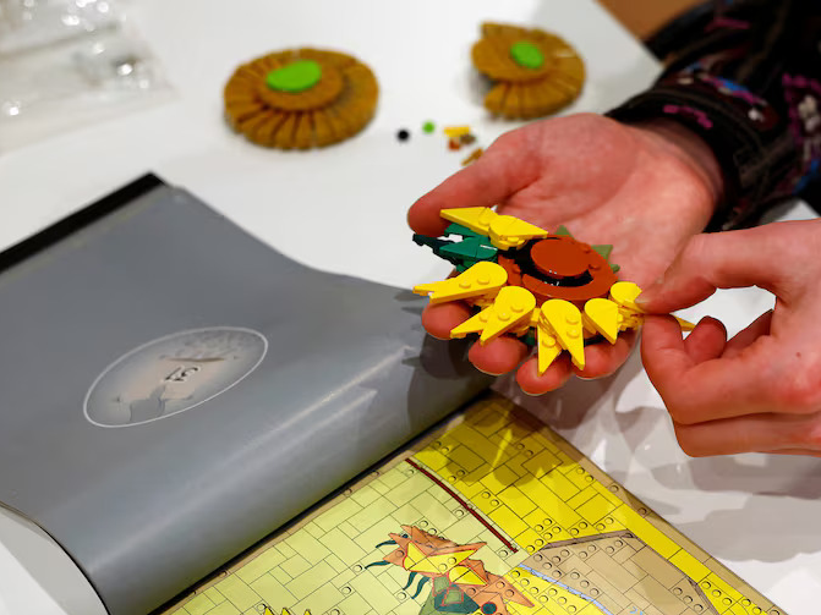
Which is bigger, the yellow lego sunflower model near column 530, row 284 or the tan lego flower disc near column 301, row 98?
The yellow lego sunflower model
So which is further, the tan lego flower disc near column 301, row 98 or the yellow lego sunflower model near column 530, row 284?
The tan lego flower disc
